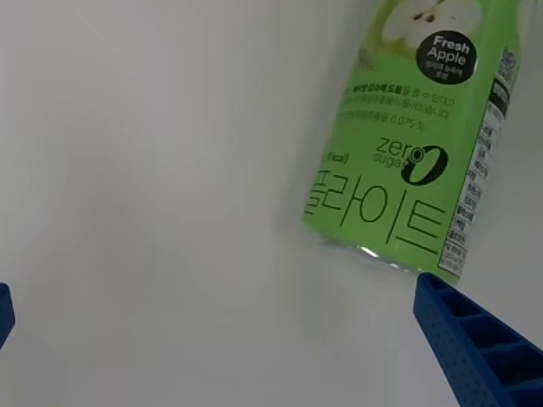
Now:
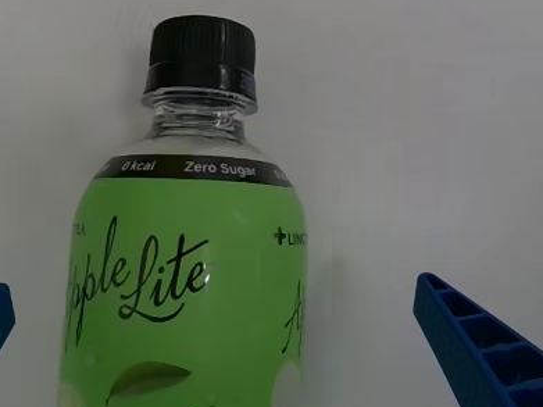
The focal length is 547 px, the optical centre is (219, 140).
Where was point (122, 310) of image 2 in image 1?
out of view
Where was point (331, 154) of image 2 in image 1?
out of view
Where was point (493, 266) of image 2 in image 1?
out of view
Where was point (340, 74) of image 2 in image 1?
out of view
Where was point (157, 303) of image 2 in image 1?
out of view
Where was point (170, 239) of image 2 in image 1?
out of view
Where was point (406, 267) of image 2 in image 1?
out of view
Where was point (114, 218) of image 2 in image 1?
out of view
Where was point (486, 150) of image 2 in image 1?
out of view
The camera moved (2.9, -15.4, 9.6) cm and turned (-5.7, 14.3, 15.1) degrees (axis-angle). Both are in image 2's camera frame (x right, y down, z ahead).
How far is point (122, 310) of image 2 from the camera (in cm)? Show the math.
In image 1: out of view, so can't triangulate
Estimated depth ≈ 12.0 cm
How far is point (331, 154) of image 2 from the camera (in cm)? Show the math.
In image 1: out of view, so can't triangulate
Estimated depth ≈ 18.3 cm
